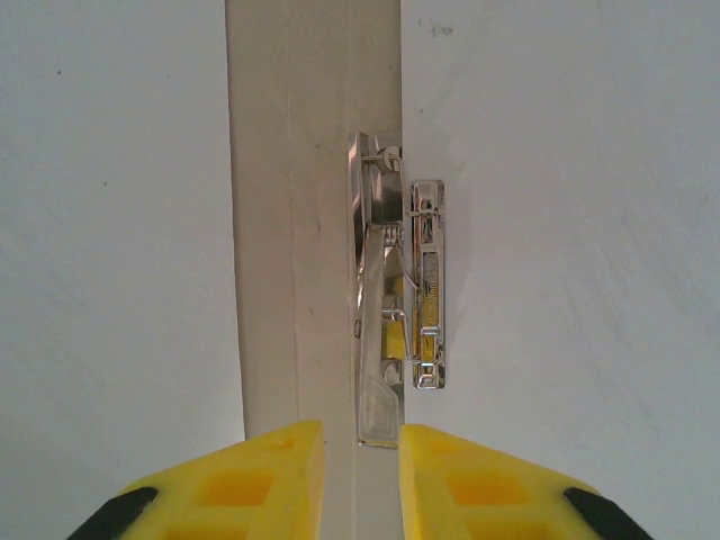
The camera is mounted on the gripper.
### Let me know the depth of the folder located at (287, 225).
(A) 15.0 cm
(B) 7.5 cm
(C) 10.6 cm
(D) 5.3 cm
A

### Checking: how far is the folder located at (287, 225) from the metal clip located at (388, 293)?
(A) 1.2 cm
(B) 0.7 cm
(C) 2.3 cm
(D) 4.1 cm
D

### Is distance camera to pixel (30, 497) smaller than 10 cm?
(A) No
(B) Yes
A

